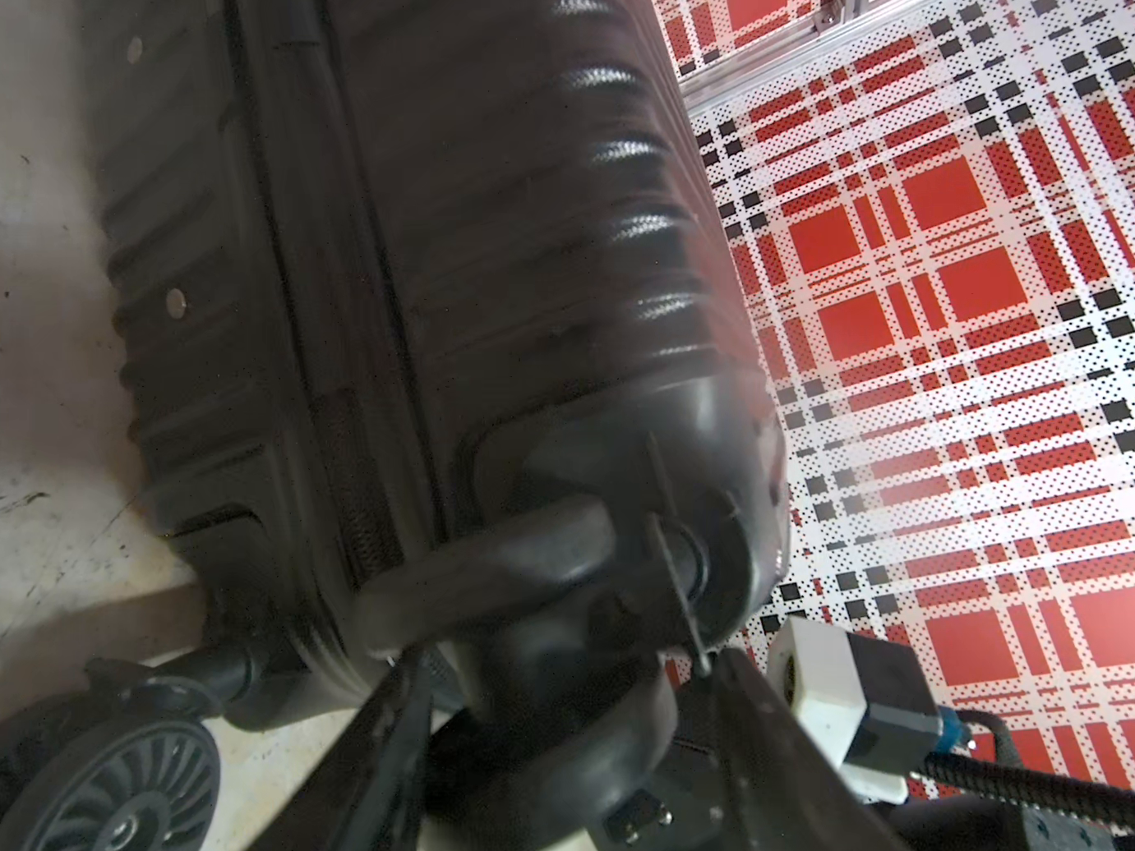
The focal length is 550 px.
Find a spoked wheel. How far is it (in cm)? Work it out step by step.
Pixel: (120, 800)
Opposite edges: (25, 789), (218, 789)
Apparent size = 218 - 25 = 193 px
Physical size ≈ 4.8 cm
Distance = focal length * physical size / apparent size = 550 * 4.8 / 193 = 13.7 cm
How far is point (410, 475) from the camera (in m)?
0.15
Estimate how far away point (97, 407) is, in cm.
20.3
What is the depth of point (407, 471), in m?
0.15
